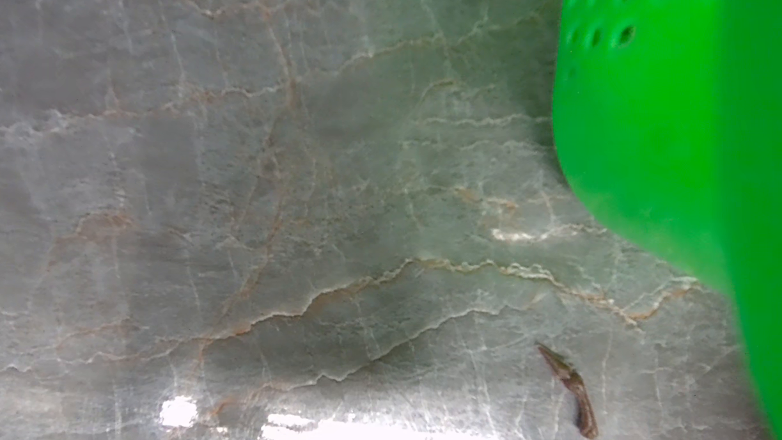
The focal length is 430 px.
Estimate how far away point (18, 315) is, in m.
0.116
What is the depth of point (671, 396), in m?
0.131
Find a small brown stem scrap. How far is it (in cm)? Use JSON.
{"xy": [562, 368], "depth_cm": 12.6}
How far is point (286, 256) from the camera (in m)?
0.117
